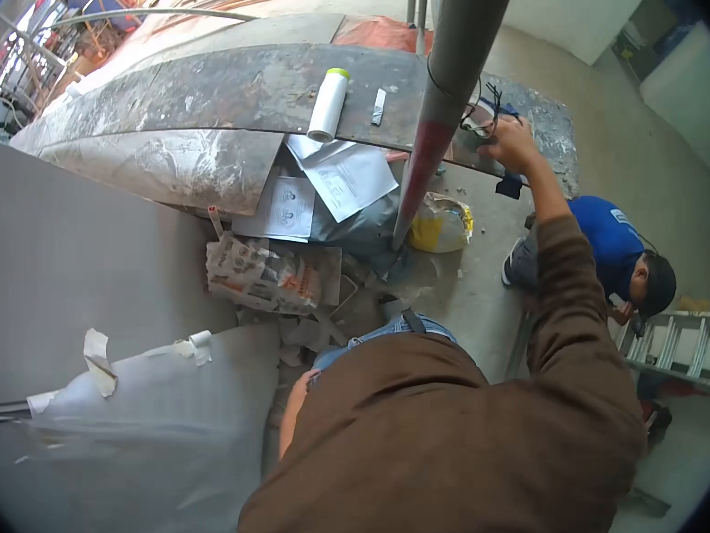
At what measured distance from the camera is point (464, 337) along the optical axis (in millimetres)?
1320

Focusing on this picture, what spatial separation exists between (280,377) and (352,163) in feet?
3.506

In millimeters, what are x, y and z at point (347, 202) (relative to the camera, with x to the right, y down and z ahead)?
(-26, -212, 912)

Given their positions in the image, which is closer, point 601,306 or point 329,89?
point 601,306

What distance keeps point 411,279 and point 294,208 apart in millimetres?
698

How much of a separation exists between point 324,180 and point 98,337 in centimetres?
84.1

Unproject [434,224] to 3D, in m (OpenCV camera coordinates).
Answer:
(0.325, -0.169, 1.105)

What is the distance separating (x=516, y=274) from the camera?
0.975 metres

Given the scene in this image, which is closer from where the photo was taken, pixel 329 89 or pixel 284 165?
pixel 329 89

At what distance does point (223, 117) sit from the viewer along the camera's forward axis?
22.26 inches

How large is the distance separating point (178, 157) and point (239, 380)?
914 mm

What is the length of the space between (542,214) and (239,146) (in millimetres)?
903

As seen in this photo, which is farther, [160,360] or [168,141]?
[168,141]

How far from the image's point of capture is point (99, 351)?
42.7 cm

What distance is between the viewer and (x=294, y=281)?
1.002m

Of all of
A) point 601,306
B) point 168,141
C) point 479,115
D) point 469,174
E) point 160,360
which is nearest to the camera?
point 601,306

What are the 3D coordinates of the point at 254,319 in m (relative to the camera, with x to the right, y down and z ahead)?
(-0.566, 0.299, 1.490)

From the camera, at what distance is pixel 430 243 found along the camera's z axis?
1.192 metres

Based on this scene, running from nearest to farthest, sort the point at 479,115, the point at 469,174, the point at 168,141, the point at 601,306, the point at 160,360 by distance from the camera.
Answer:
the point at 601,306 < the point at 479,115 < the point at 160,360 < the point at 168,141 < the point at 469,174

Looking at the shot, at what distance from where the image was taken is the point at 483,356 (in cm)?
130.0

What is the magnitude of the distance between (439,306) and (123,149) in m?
1.713

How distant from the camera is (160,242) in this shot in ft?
2.449

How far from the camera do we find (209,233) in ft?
3.461
